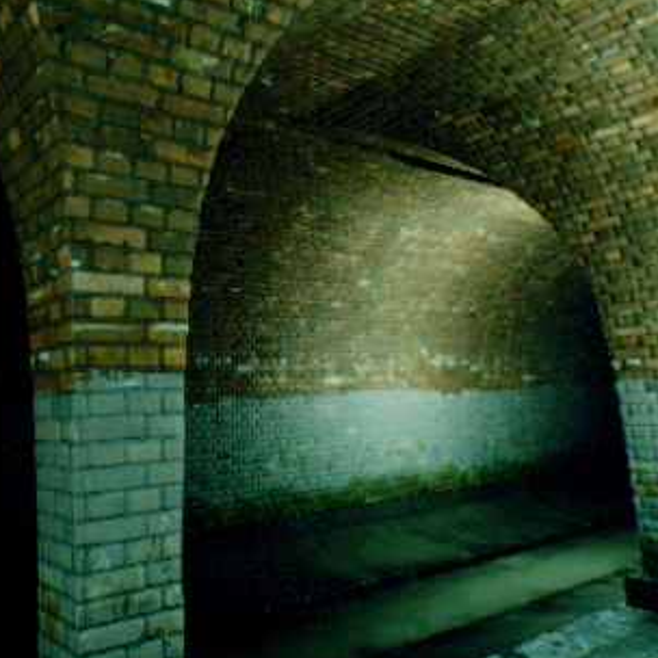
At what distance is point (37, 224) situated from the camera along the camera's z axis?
2670 mm

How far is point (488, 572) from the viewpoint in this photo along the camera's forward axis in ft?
30.2

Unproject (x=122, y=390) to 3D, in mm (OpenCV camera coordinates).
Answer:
(-804, 234, 2593)

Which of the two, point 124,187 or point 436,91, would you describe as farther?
point 436,91

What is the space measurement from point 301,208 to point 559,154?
347 centimetres

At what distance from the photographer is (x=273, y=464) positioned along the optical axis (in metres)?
9.35

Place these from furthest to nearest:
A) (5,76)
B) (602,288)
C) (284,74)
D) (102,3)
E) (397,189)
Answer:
(397,189)
(602,288)
(284,74)
(5,76)
(102,3)

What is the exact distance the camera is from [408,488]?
11.1 meters

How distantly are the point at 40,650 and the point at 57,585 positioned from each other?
338mm

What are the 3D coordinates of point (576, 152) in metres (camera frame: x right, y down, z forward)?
(1.97, -1.45, 5.87)

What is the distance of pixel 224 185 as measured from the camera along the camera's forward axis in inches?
301

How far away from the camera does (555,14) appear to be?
4910mm

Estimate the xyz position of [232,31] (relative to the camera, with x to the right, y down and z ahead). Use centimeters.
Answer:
(-41, -123, 277)

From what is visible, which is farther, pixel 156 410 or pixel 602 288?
pixel 602 288

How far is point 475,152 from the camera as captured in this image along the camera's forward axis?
6.31 m

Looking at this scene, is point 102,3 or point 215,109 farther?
point 215,109

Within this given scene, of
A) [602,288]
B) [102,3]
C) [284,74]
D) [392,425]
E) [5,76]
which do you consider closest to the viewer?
[102,3]

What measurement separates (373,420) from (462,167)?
4224 mm

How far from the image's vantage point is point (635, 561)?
9.71 m

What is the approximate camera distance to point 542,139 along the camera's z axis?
593 cm

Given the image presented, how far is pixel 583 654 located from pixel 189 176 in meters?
4.18

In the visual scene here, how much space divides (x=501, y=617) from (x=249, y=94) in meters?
5.36

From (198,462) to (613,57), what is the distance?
614 cm
